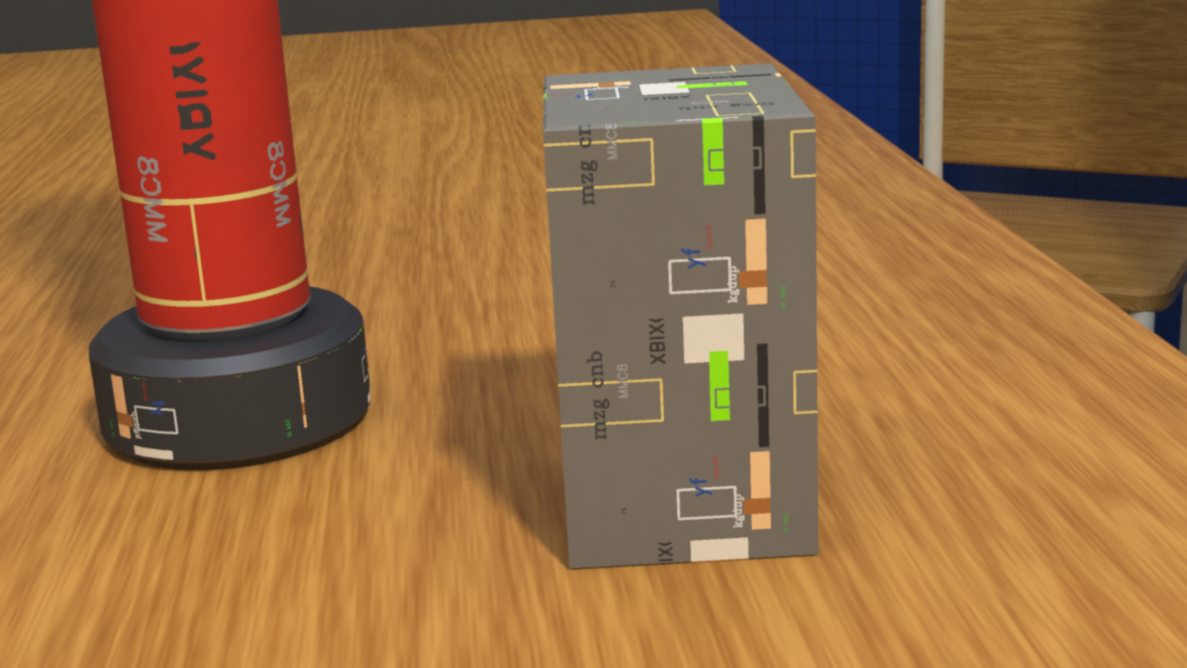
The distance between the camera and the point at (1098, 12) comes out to 2.23 meters.
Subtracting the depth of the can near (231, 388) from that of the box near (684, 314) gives -0.08 meters.
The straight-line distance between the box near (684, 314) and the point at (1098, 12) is 2.01 meters.
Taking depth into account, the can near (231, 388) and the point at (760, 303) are 0.17 meters apart.
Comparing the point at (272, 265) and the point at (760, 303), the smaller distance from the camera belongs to the point at (760, 303).
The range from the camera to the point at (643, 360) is 0.39 meters.
